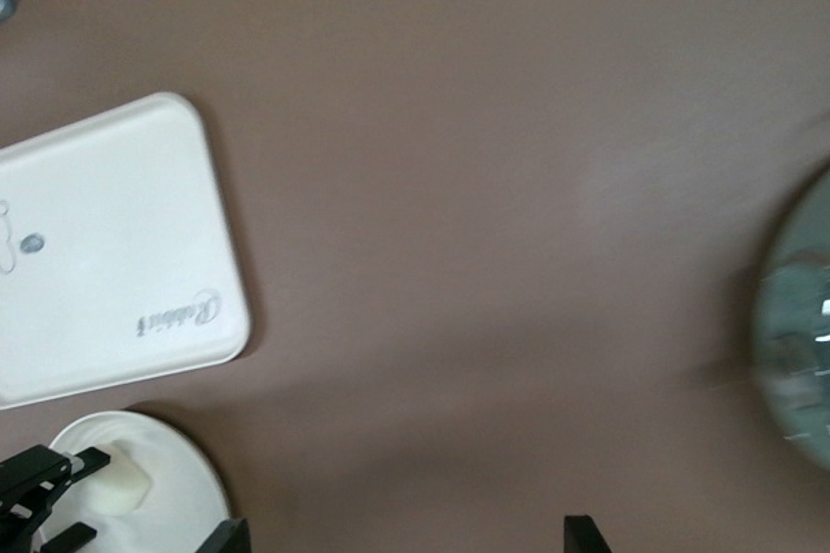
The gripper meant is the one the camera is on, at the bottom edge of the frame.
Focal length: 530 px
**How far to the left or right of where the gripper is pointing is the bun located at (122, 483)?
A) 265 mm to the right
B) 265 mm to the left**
B) 265 mm to the left

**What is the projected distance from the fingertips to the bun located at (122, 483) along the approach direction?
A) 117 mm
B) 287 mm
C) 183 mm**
B) 287 mm

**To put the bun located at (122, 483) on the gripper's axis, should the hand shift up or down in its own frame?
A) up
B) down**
B) down

